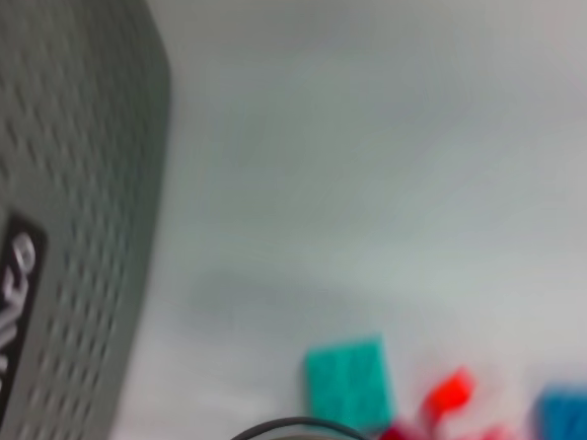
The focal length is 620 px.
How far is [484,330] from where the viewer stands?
0.262 meters

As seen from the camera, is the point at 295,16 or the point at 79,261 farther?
the point at 295,16

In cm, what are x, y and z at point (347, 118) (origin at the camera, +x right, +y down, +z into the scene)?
(2.6, -5.0, 30.5)

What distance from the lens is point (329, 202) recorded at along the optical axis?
0.290 meters

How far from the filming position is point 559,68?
0.302 metres

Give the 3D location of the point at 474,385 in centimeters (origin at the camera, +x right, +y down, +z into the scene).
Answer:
(7.3, 6.7, 25.4)

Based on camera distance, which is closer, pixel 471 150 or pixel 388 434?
pixel 388 434

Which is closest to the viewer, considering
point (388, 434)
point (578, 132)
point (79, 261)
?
point (79, 261)

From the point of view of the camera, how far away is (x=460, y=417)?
249 millimetres

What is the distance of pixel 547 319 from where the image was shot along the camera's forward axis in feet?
0.858

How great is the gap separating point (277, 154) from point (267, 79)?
0.142 feet

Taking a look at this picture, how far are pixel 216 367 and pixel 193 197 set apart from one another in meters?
0.082

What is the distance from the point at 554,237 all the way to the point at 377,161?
8.4 centimetres

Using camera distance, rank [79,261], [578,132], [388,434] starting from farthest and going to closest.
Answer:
1. [578,132]
2. [388,434]
3. [79,261]

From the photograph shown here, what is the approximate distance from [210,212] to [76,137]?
0.341ft

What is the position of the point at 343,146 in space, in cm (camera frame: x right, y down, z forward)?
(2.4, -3.6, 30.0)

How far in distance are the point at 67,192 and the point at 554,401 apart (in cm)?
19.9

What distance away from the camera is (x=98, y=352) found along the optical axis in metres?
0.222

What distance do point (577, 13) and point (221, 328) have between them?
0.761ft

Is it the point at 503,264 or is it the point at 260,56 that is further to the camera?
the point at 260,56

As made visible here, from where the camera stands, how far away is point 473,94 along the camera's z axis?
30.2 centimetres

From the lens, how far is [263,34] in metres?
0.327

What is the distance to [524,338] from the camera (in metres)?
0.260
